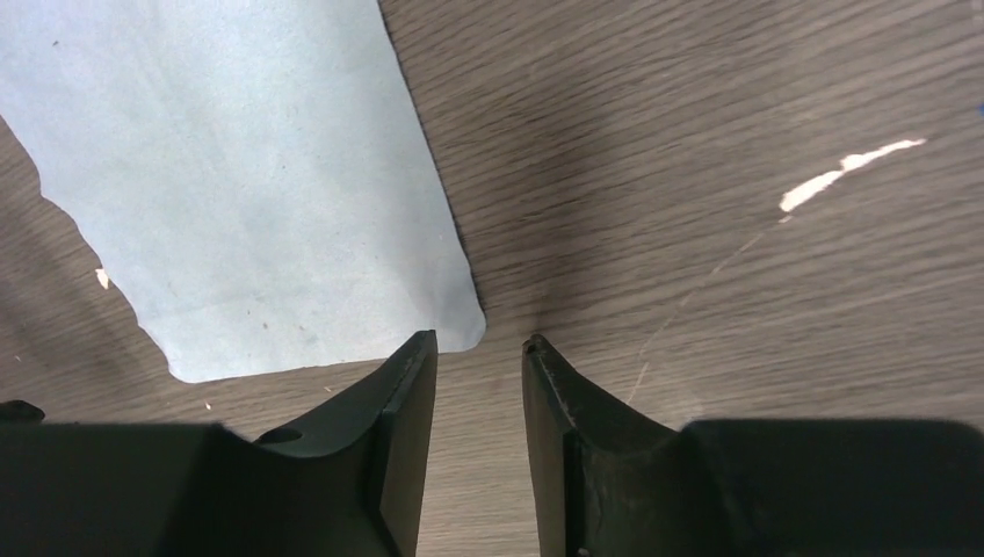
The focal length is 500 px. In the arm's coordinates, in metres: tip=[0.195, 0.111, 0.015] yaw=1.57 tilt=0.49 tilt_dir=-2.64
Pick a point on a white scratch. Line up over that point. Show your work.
White scratch: at (801, 194)
Where the gripper would land: (482, 332)
Gap right in the image ≈ 0.078 m
Gap up in the image ≈ 0.049 m
Image right, in the arm's axes = (cos(yaw), sin(yaw)) = (cos(1.57), sin(1.57)) = (0.001, 1.000)
Image up, in the arm's axes = (-sin(yaw), cos(yaw)) = (-1.000, 0.001)
Move = gap right × image right + gap up × image up = 0.078 × (0.001, 1.000) + 0.049 × (-1.000, 0.001) = (-0.049, 0.078) m
Goal = tip + move = (0.195, 0.111) + (-0.049, 0.078) = (0.146, 0.189) m
Distance to move = √((-0.049)² + 0.078²) = 0.092 m
Lined up already (within 0.02 m)? 0.092 ≥ 0.02, so no
